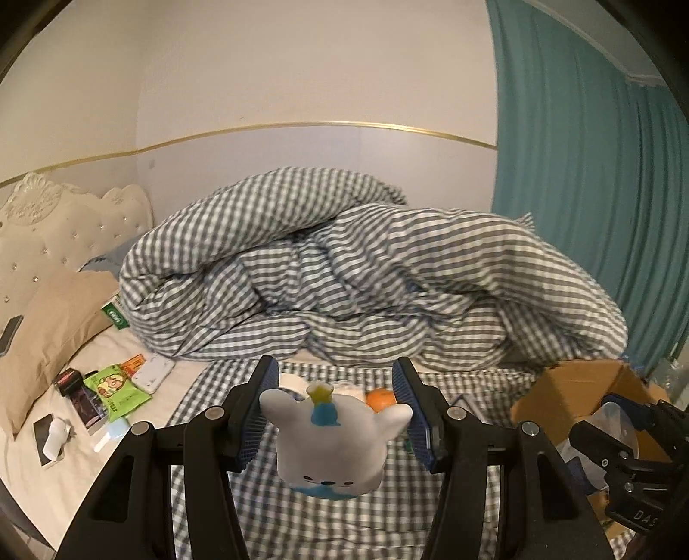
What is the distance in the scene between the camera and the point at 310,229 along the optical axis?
0.580 m

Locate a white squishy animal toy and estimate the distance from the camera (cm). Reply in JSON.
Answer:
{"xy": [332, 444], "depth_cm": 8.7}

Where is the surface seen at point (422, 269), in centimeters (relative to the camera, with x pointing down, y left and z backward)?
(-4.6, -15.7, -45.9)

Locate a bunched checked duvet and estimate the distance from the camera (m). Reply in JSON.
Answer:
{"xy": [353, 276], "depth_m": 0.475}

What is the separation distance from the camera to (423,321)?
1.693 feet

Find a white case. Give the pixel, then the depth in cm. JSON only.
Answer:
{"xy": [157, 373], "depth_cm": 46.3}

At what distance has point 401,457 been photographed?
0.349 metres

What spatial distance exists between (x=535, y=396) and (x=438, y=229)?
1.054ft

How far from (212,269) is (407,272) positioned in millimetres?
373

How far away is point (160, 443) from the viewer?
62mm

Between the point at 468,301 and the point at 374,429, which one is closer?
the point at 374,429

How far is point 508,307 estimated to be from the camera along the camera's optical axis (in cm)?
44.7

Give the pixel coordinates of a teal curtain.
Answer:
[603, 194]

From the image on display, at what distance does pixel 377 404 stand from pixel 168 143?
1.648m

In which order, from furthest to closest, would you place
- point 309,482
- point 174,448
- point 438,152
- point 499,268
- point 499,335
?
point 438,152 > point 499,335 > point 499,268 > point 309,482 > point 174,448

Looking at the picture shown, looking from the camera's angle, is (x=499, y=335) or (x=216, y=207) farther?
(x=499, y=335)

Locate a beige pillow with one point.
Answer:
(48, 323)

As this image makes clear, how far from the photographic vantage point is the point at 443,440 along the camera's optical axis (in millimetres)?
68

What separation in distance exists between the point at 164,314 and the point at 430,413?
475mm

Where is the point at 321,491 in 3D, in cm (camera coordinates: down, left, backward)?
(7.8, 0.5, -8.4)

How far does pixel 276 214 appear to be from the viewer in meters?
0.455

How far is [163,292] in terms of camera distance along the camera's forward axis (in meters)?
0.410
